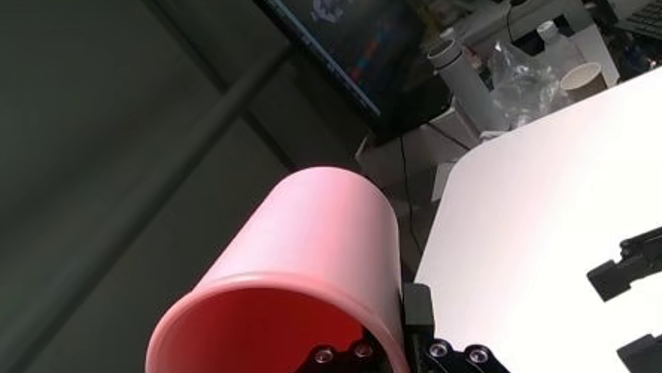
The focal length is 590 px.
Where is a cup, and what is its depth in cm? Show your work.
Position in the image: (583, 81)
Edges: (562, 89), (601, 74)
Apparent size = √((601 - 562)² + (89 - 74)²) = 42 px
Real size ≈ 6.7 cm
Depth = focal length · real size / apparent size = 590 · 6.7 / 42 = 94.1 cm
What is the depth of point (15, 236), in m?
0.857
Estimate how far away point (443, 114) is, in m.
1.202
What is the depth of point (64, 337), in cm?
83.3
